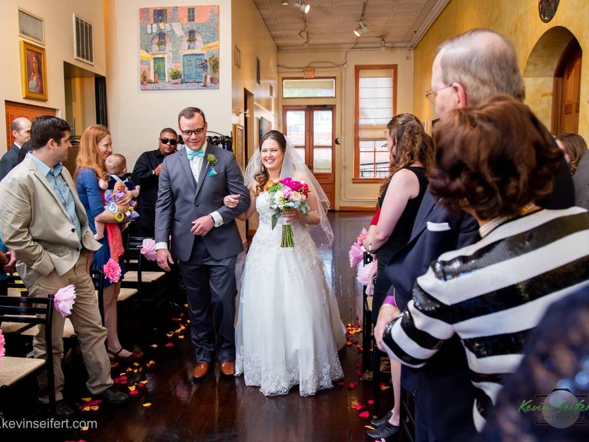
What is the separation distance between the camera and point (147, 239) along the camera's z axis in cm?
391

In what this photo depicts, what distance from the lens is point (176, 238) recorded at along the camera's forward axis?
3488 mm

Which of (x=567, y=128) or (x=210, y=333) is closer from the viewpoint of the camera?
(x=210, y=333)

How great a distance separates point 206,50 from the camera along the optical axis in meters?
7.46

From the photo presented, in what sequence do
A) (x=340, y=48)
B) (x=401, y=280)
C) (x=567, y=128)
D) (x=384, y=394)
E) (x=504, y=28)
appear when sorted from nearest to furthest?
(x=401, y=280)
(x=384, y=394)
(x=567, y=128)
(x=504, y=28)
(x=340, y=48)

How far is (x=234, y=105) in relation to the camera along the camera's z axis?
7760mm

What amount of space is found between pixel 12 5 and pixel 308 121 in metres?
9.90

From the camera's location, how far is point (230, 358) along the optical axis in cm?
354

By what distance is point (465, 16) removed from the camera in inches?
332

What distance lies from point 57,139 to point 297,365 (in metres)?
2.04

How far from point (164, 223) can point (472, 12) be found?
678 centimetres

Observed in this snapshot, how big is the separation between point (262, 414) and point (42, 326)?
141cm

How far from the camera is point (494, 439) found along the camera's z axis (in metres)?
0.40

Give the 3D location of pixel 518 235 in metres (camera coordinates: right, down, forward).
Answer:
(0.41, 0.03, 0.91)

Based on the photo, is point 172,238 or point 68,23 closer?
point 172,238

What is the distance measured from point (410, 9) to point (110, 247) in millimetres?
9555

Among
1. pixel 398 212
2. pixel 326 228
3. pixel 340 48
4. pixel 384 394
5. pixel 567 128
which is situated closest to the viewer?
pixel 398 212

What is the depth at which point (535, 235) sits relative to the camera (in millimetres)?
898

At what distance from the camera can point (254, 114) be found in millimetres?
10072

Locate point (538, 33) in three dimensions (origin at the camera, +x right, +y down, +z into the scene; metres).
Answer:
(2.73, -2.10, 5.53)

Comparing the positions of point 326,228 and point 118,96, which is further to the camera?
point 118,96

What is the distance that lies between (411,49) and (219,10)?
8.16 metres

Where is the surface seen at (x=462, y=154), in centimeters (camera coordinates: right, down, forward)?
(31, -12, 90)
